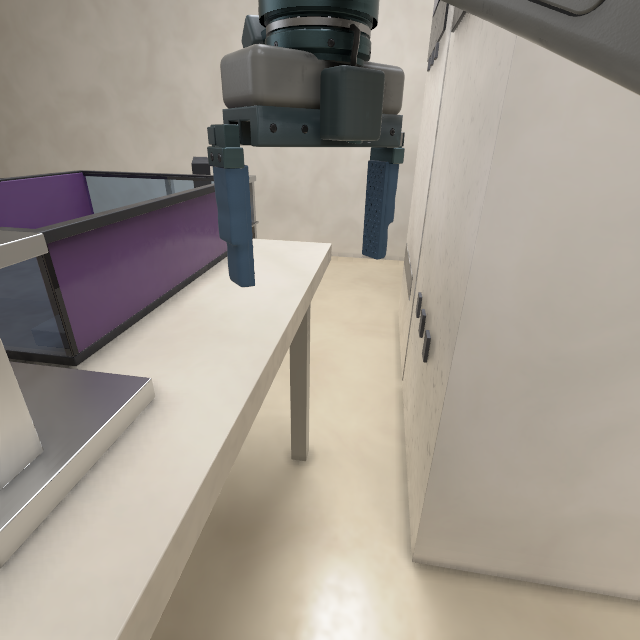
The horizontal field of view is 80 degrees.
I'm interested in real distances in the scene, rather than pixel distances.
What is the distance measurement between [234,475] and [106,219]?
3.433 feet

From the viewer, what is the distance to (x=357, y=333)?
2.31 m

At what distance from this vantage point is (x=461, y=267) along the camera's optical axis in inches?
30.47

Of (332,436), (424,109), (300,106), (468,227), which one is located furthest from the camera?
(424,109)

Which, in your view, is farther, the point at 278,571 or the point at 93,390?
the point at 278,571

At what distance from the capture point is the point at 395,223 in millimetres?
3575

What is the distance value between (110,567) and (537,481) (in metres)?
0.91

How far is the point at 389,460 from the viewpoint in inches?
55.39

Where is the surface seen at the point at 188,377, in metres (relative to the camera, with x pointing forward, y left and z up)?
(0.503, 0.173, -0.076)

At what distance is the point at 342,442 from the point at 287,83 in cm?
141.9

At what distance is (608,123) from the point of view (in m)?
0.57

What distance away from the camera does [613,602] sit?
988 millimetres

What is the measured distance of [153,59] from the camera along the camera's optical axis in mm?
3317

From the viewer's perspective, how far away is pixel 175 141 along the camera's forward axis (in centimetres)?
358.0

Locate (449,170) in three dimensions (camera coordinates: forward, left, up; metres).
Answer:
(1.025, -0.348, 0.401)

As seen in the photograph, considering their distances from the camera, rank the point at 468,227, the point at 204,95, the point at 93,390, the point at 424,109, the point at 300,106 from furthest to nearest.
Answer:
the point at 204,95
the point at 424,109
the point at 468,227
the point at 93,390
the point at 300,106

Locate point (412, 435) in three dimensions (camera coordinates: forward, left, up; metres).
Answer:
(1.298, -0.314, -0.392)

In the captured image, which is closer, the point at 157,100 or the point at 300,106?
the point at 300,106

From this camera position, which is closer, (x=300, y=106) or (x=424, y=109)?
(x=300, y=106)

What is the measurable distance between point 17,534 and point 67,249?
0.33 m

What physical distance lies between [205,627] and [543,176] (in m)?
1.20

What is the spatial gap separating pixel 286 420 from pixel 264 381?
1.11 m

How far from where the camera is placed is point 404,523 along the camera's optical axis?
3.864 ft
